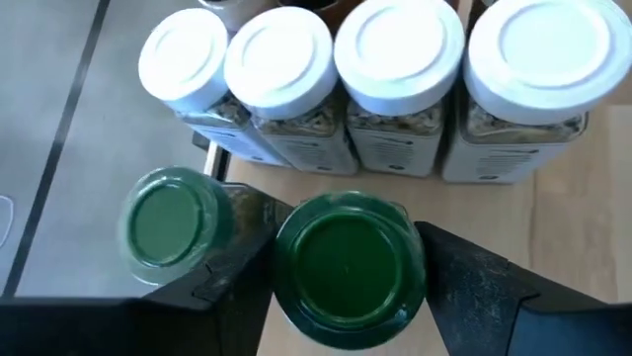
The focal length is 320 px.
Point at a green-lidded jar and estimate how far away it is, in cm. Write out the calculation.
Position in the image: (350, 260)
Endpoints: (274, 276), (424, 265)
Span in pixels = sqrt((424 - 274)^2 + (276 - 265)^2) = 150 px
Actual span ≈ 4.0 cm
Depth = focal length * actual span / span in pixels = 320 * 4.0 / 150 = 8.5 cm
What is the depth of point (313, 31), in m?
0.12
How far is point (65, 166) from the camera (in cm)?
144.9
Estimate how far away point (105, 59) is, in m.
1.54
